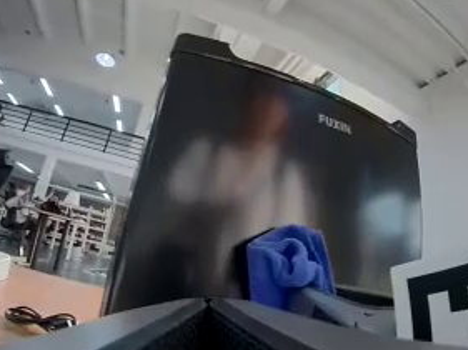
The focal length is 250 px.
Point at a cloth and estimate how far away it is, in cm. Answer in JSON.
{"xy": [290, 259], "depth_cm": 19.9}
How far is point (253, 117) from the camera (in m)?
0.262
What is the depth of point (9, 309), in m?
0.435
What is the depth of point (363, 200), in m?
0.278
